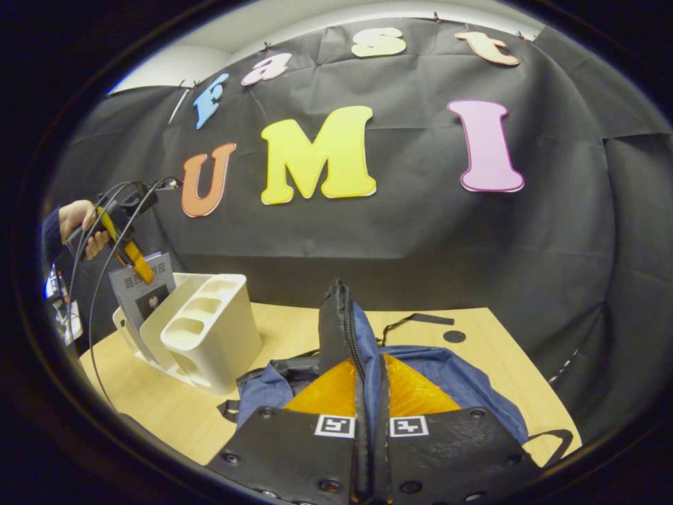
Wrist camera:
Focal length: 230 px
Quick one: depth of the point at column 308, row 395?
Options: 3 cm | 5 cm | 9 cm
=> 9 cm
Range to the point at column 355, row 146?
Options: 30 cm | 55 cm
=> 55 cm
For the log: distance between the point at column 355, row 146 and the point at column 296, row 174?
Options: 19 cm | 9 cm
=> 19 cm
